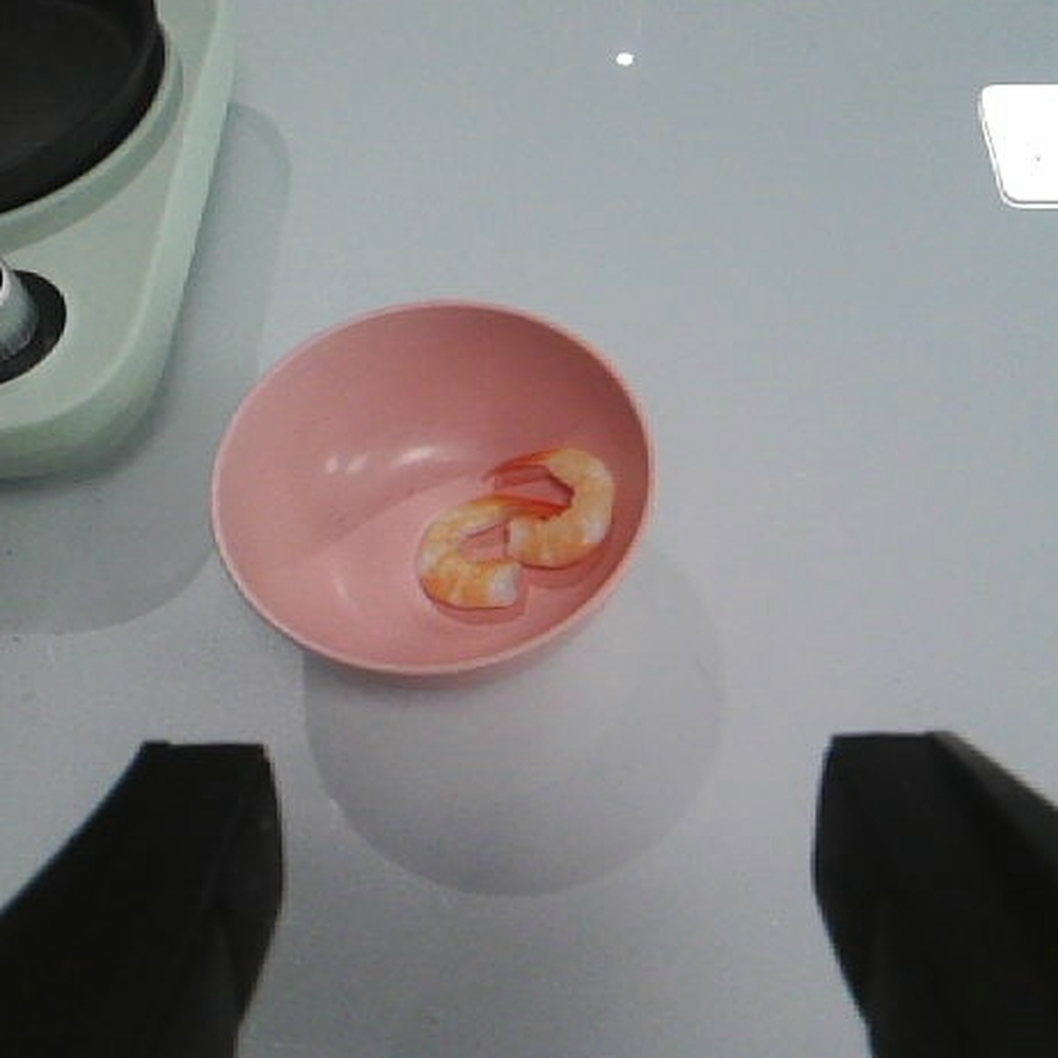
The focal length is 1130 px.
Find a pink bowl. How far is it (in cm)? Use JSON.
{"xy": [376, 429], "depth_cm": 38.6}
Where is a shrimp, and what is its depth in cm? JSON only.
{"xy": [559, 541], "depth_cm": 36.4}
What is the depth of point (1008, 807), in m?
0.09
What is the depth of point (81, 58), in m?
0.45
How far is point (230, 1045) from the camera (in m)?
0.09
